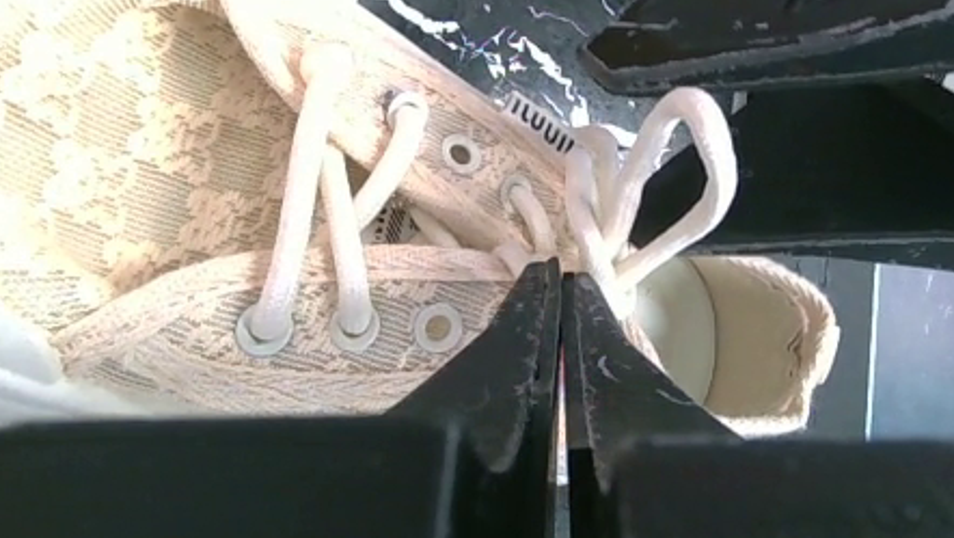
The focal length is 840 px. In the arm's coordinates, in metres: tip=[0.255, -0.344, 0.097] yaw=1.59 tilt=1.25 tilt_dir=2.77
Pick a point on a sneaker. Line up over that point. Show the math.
Sneaker: at (130, 96)
Where the gripper would land: (312, 304)
Error right in the picture: about -0.059 m
Error up in the picture: about 0.032 m
Picture right, in the arm's axes = (cos(yaw), sin(yaw)) = (cos(1.59), sin(1.59)) = (-0.019, 1.000)
Picture up, in the arm's axes = (-sin(yaw), cos(yaw)) = (-1.000, -0.019)
Move = error right * picture right + error up * picture up = -0.059 * (-0.019, 1.000) + 0.032 * (-1.000, -0.019) = (-0.031, -0.060) m
Target = tip + move = (0.255, -0.344) + (-0.031, -0.060) = (0.224, -0.404) m
Length of the move = sqrt((-0.031)^2 + (-0.060)^2) = 0.068 m
Lined up to begin with (within 0.02 m)? 0.068 >= 0.02, so no
